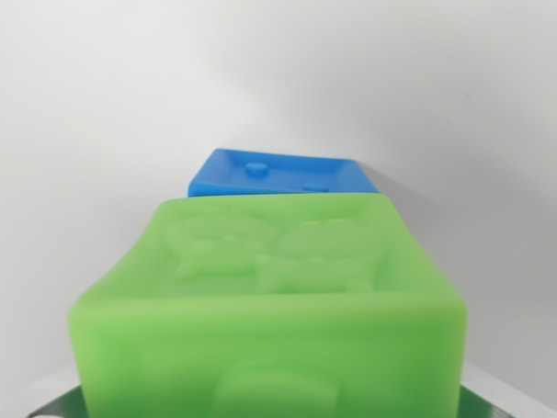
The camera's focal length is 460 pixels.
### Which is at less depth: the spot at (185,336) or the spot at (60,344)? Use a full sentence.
When the spot at (185,336) and the spot at (60,344) are compared by distance to the camera, the closer is the spot at (185,336).

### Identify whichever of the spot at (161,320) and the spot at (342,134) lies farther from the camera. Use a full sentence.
Of the spot at (161,320) and the spot at (342,134), the more distant from the viewpoint is the spot at (342,134).

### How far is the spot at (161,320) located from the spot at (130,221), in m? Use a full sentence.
The direct distance between the spot at (161,320) and the spot at (130,221) works out to 0.12 metres.

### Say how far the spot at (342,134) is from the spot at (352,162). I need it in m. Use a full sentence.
From the spot at (342,134) to the spot at (352,162) it is 0.01 metres.

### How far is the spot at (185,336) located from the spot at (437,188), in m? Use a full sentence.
The Euclidean distance from the spot at (185,336) to the spot at (437,188) measures 0.13 metres.

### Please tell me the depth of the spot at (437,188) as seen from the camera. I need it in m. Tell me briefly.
The spot at (437,188) sits 0.17 metres from the camera.

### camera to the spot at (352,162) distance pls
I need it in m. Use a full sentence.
The picture puts the spot at (352,162) at a depth of 0.17 metres.

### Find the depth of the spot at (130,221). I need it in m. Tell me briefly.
The scene depth at the spot at (130,221) is 0.18 metres.

